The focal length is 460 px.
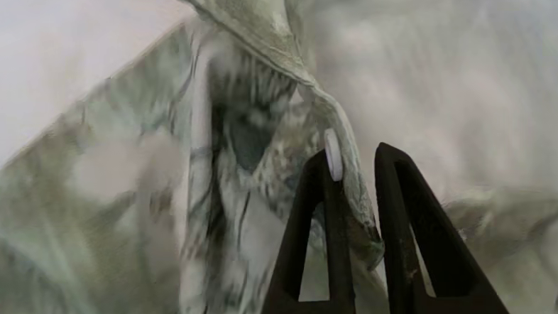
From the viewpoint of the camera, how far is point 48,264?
0.515 ft

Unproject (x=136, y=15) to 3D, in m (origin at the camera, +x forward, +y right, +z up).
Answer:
(0.206, -0.061, 0.060)

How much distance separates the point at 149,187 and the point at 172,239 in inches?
0.81

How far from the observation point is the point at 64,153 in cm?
17.1

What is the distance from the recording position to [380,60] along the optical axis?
0.579ft

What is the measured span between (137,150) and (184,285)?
2.04 inches

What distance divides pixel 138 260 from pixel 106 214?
0.02 meters

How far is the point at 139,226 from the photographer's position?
16.4cm

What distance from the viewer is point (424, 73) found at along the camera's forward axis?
0.578 feet

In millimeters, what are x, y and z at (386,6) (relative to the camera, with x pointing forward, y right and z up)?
(183, 43, 60)

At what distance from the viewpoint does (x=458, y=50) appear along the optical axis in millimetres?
179

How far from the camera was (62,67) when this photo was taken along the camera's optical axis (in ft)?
0.67

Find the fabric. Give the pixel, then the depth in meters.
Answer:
(74, 219), 0.162 meters

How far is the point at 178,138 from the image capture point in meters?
0.17

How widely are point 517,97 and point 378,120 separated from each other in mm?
57
